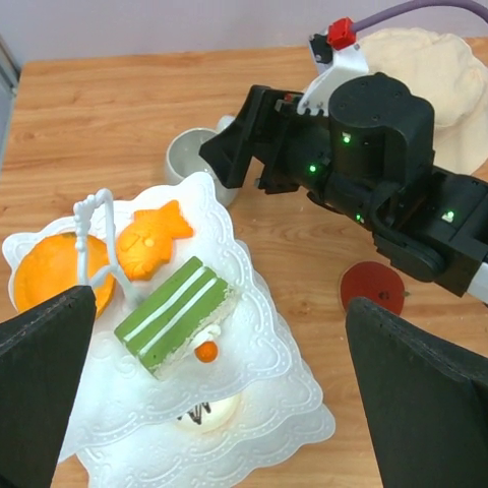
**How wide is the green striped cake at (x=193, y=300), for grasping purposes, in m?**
0.035 m

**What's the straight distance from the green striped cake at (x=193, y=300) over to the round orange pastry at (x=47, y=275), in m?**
0.091 m

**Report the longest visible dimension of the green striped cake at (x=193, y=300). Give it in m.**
0.065 m

